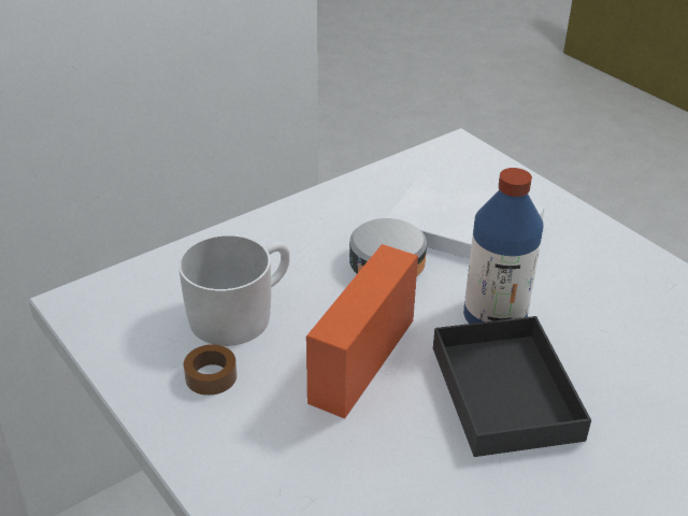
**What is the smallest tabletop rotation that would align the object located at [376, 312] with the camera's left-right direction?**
62°

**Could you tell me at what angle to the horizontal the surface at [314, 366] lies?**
90°

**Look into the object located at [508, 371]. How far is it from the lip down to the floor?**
2.5 cm

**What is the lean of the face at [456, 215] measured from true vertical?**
90°

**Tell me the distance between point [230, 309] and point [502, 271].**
26.5 cm

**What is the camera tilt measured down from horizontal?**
38°

